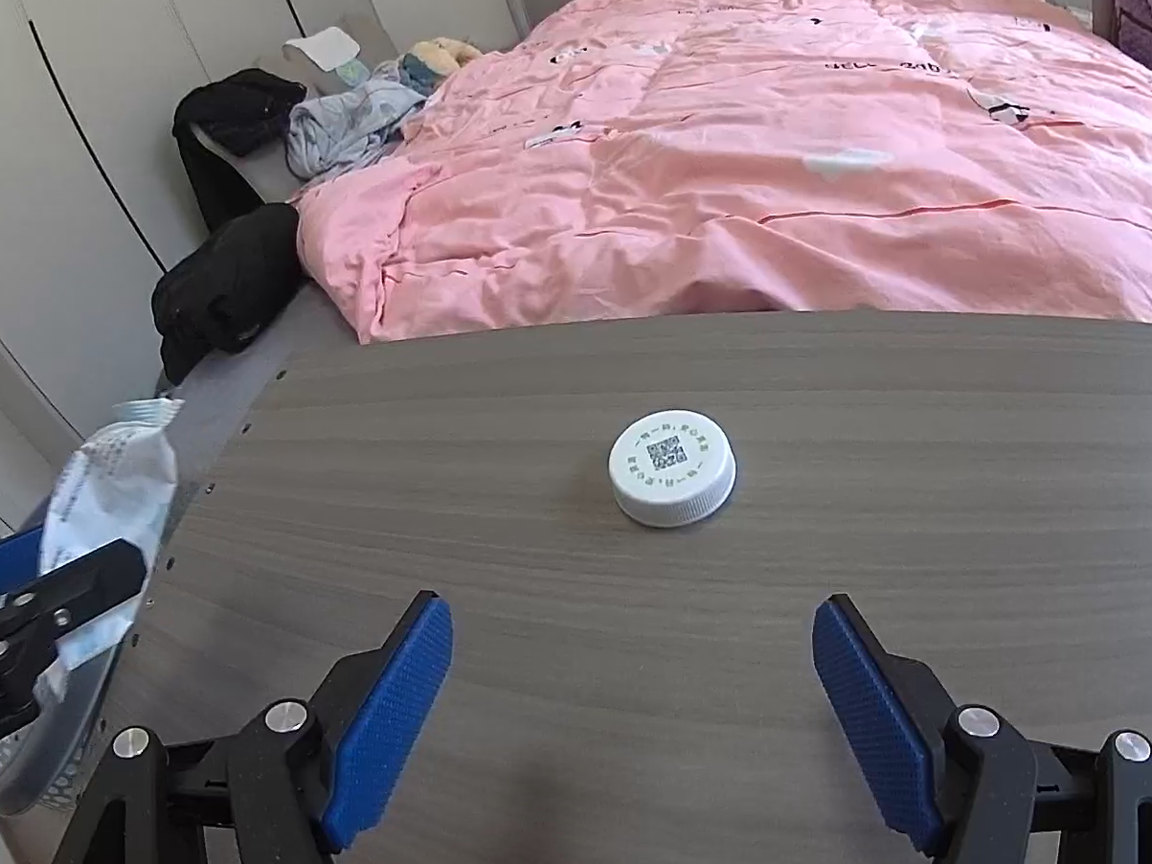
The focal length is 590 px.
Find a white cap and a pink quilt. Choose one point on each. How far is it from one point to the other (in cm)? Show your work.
White cap: pixel (672, 461), depth ≈ 18.0 cm
Pink quilt: pixel (816, 137), depth ≈ 49.5 cm
Offset across the image ≈ 34.7 cm
Depth offset = 49.5 − 18.0 = 31.5 cm
Total distance = √(offset across the image² + depth offset²) = √(34.7² + 31.5²) = 46.9 cm
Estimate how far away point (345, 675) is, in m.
0.09
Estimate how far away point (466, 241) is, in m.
0.58
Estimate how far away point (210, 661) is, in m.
0.18
